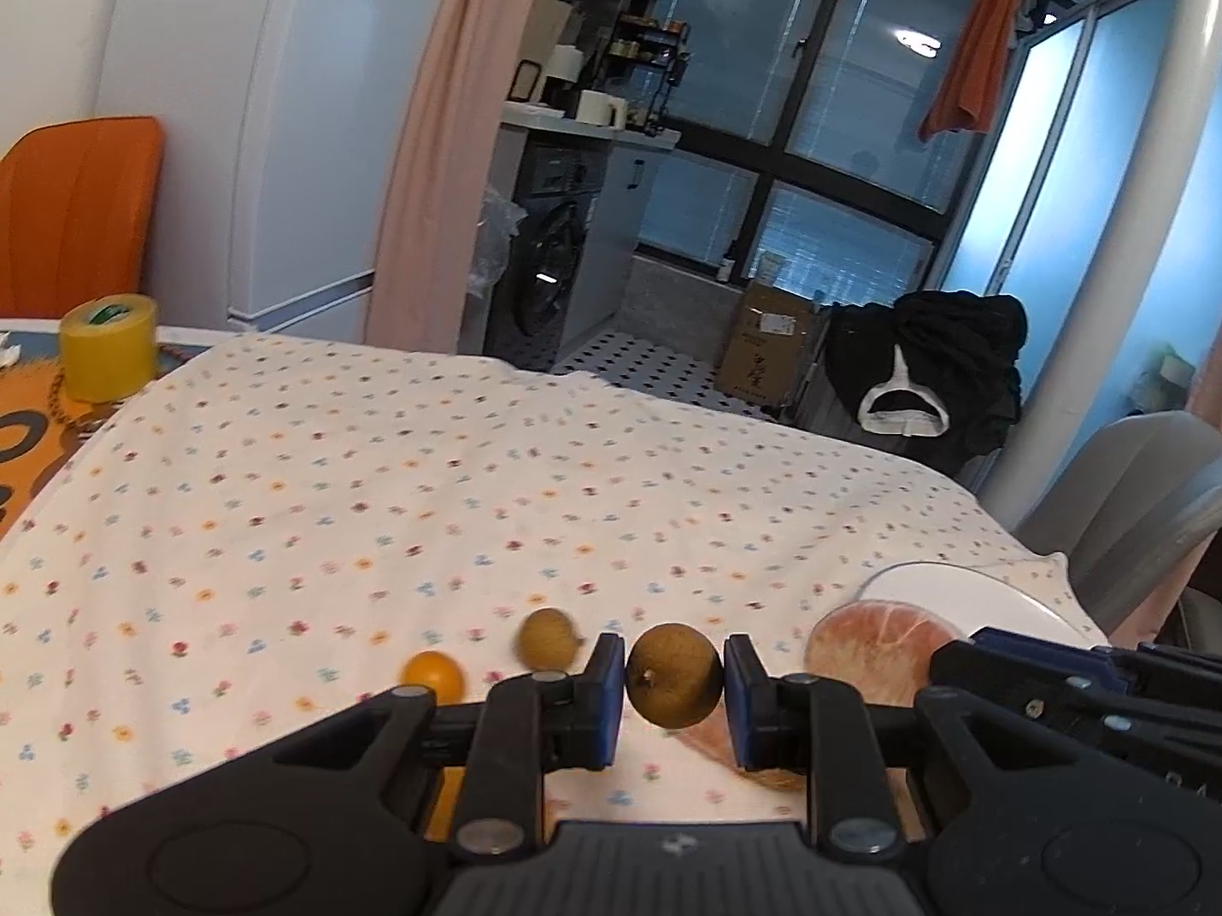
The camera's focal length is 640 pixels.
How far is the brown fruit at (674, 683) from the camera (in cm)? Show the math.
Actual size ≈ 2.5 cm
Opposite edges: (674, 623), (674, 730)
Size in pixels = 730 − 623 = 107 px
Distance from the camera = focal length × actual size ÷ size in pixels = 640 × 2.5 ÷ 107 = 15.0 cm
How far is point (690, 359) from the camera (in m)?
2.793
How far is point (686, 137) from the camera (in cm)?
247.8
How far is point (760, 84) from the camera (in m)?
2.314
